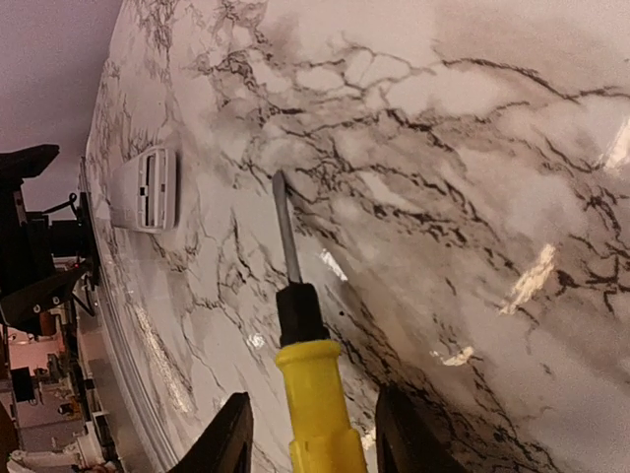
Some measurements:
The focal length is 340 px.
**Question:** Say the depth of pixel column 43, row 419. (Unit: centimeters)
**Answer:** Depth: 230.0 cm.

**Question:** Quick one: pixel column 96, row 293 or pixel column 47, row 258, which is farther out from the camera?
**Answer:** Farther: pixel column 96, row 293

**Question:** the depth at pixel column 165, row 384? (Unit: centimeters)
**Answer:** Its depth is about 24.3 cm.

**Question:** How much distance separates the camera from pixel column 167, row 290? (Unit: centimeters)
**Answer:** That's 21.9 cm.

**Question:** How far is pixel column 167, row 290 away from pixel column 47, row 258? (Unit: centimeters)
**Answer:** It's about 11.9 cm.

**Question:** Depth of pixel column 585, row 357 from the viewer? (Unit: centimeters)
**Answer:** Roughly 5.6 cm from the viewpoint.

**Question:** So how far away from us is pixel column 249, row 95 in this picture? (Unit: centimeters)
**Answer:** 14.1 cm.

